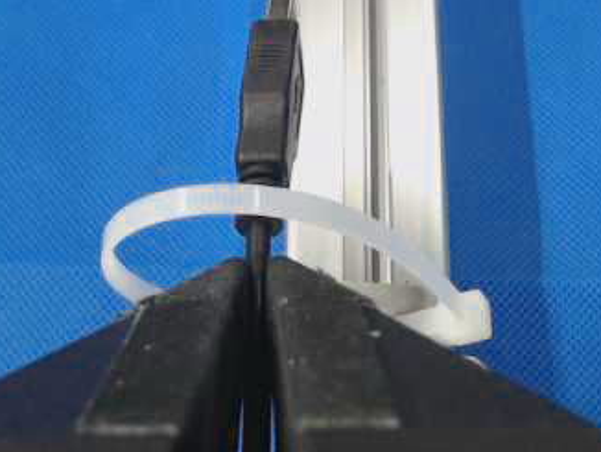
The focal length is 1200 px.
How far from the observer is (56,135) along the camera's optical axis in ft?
0.849

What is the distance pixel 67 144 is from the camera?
25.7 cm

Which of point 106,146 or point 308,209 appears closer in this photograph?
point 308,209

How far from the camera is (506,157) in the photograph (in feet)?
0.839

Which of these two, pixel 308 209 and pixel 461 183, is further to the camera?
pixel 461 183

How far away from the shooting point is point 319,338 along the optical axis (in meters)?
0.112

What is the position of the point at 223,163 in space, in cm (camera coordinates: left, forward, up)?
(1.6, 25.5, 1.3)

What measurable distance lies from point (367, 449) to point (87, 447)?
0.74 inches

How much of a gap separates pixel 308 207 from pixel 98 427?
0.296 feet

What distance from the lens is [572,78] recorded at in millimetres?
266

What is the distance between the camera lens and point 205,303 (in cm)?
12.7

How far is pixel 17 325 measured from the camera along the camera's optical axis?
0.776 feet

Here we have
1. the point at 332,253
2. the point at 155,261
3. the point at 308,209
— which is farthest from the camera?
the point at 155,261

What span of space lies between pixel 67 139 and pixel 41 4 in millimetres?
39

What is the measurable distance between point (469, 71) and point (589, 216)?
0.043 metres

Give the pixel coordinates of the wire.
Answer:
(270, 131)

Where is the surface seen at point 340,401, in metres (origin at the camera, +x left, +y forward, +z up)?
(-0.003, 0.092, -0.013)

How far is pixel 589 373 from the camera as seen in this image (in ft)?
0.759
